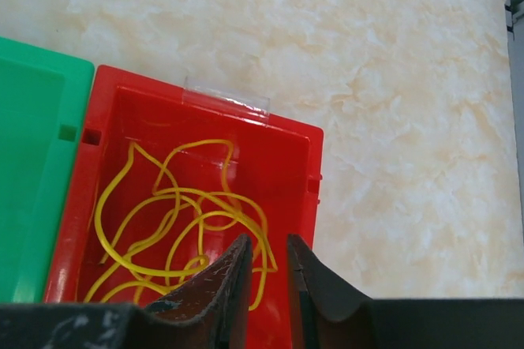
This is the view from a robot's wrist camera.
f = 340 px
> What's the straight-line gap from fingertip to the teal plastic tub at (16,86)? (Unit: inches)
The straight-line distance between the gripper tips and the teal plastic tub at (16,86) is 5.5 inches.
